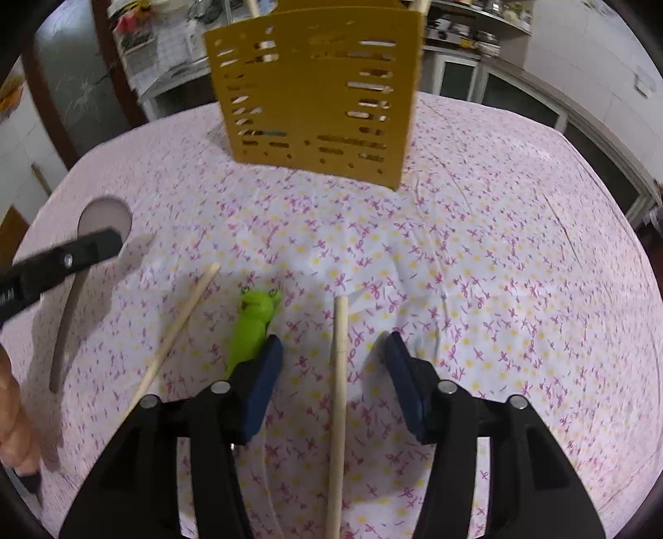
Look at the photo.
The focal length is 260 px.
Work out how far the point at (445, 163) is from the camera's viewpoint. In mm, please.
196 mm
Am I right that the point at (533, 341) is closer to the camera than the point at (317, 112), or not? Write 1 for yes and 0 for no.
1
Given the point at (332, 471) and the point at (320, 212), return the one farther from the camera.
the point at (320, 212)
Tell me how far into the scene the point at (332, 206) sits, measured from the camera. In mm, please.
171 mm
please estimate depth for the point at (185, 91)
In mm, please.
638 mm
